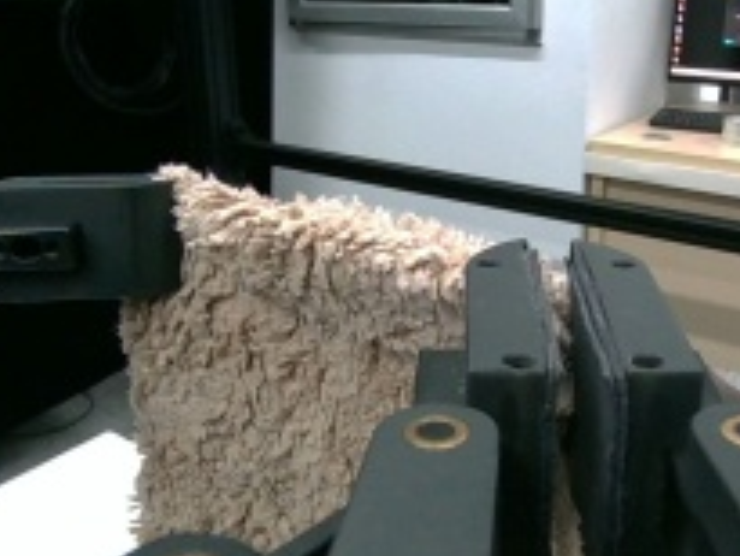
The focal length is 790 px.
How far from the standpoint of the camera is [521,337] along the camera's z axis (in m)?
0.082

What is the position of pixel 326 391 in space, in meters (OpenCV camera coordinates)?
(-0.008, 0.023, 0.162)

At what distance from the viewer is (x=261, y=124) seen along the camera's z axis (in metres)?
1.785

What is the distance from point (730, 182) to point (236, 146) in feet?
3.171

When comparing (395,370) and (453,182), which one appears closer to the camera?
(395,370)

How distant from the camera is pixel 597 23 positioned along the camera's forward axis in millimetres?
1384

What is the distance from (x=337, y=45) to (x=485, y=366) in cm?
176.2

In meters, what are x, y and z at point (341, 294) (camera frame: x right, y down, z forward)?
(-0.005, 0.003, 0.156)

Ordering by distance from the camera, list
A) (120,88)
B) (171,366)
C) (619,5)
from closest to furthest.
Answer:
(171,366)
(619,5)
(120,88)

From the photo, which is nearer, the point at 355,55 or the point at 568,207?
the point at 568,207

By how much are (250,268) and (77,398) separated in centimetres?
203.4

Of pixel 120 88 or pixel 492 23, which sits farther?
pixel 120 88

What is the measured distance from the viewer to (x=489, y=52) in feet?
4.992

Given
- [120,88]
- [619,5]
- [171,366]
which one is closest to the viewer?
[171,366]

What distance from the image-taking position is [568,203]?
119.3cm

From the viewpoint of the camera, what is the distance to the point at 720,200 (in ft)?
4.333

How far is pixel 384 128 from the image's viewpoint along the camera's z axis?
174.0 centimetres

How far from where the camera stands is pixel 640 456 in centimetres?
7.5

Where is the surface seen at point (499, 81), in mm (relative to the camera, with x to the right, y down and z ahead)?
(260, -389, 1524)

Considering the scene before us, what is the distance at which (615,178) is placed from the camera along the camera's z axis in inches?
56.66

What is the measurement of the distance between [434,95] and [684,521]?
1.614 m

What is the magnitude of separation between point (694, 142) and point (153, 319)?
4.771 ft
